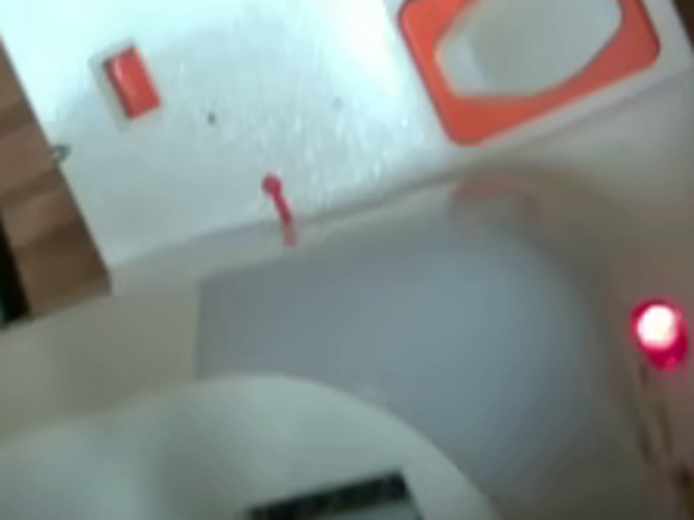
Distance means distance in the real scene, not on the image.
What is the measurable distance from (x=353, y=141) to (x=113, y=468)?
4.0 cm

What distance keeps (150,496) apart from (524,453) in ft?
0.09

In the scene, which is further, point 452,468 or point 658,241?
point 658,241

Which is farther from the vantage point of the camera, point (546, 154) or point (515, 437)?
point (546, 154)

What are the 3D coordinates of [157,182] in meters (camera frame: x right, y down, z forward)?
(-0.021, -0.008, 0.108)

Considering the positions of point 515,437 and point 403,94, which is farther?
point 403,94

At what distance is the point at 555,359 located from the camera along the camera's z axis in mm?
76

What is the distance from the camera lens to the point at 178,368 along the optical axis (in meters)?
0.08

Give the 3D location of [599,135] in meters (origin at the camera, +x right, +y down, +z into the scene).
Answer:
(0.023, -0.012, 0.100)

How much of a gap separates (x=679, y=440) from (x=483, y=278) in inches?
1.56

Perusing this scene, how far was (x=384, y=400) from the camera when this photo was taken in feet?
0.24

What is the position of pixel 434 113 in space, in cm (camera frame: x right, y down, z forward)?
(0.8, -1.4, 9.9)

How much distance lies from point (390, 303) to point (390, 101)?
2.9 centimetres

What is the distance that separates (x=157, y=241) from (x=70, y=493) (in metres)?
0.04

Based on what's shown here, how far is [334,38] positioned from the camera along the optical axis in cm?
9.8

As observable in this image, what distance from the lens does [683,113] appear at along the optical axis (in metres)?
0.10

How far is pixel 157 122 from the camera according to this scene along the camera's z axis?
0.11 meters

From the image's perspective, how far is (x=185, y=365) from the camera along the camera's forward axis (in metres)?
0.08

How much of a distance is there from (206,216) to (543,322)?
43mm

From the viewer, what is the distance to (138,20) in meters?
0.10

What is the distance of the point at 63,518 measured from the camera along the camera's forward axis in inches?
3.29
